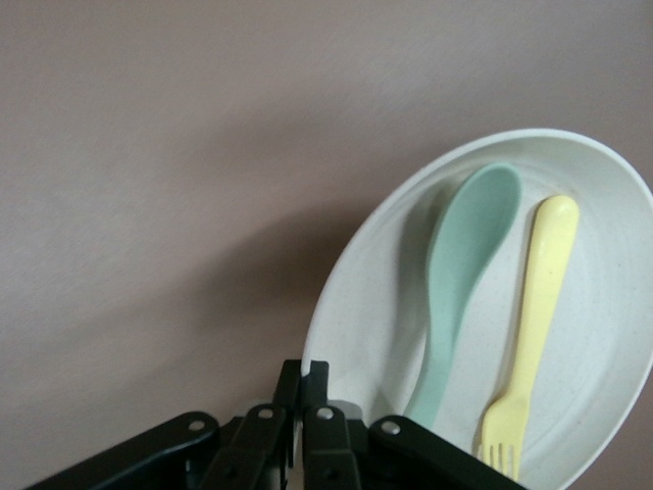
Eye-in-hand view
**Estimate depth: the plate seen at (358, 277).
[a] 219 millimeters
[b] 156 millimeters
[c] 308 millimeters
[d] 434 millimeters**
b

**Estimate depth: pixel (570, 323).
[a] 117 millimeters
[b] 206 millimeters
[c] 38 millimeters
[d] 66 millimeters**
b

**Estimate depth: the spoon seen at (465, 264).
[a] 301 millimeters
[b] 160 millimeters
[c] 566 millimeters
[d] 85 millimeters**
b

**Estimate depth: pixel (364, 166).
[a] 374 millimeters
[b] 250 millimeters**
b

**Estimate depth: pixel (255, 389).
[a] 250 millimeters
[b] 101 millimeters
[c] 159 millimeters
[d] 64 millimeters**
a

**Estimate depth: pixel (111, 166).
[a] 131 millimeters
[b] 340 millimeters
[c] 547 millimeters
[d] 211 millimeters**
d

